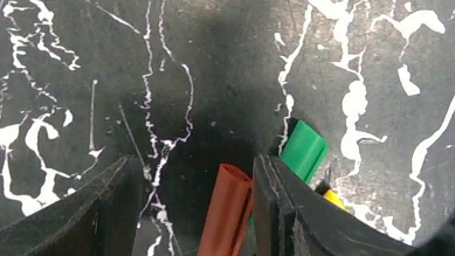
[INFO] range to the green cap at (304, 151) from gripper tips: 3.9 cm
